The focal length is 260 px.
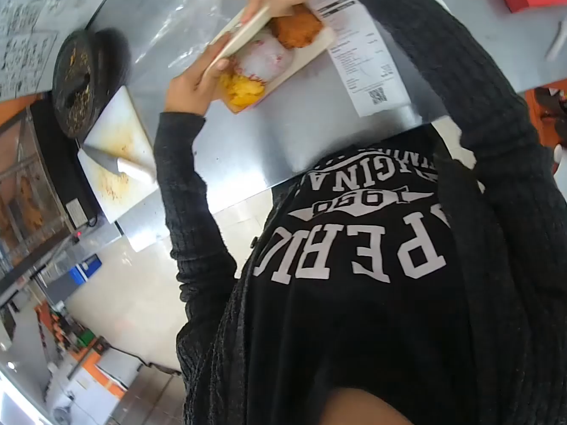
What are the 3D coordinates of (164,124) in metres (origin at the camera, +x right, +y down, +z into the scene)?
(-0.139, -0.099, 0.265)

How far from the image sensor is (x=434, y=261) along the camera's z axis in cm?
15.5

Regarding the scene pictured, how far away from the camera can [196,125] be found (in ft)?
0.913

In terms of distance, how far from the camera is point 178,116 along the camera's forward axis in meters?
0.260

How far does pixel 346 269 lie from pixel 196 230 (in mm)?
207

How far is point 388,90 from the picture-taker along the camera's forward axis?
0.317 m

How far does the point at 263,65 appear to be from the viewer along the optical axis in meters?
0.317

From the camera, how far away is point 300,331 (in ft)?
0.509

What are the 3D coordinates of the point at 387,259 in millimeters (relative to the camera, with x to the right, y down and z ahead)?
(74, 34, 174)

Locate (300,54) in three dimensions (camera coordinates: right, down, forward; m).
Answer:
(0.018, -0.229, 0.330)

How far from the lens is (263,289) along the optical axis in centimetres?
19.7

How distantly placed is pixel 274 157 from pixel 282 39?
0.240 metres

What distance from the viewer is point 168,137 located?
262mm

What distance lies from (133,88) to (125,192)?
26.2 cm

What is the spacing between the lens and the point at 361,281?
15.8cm
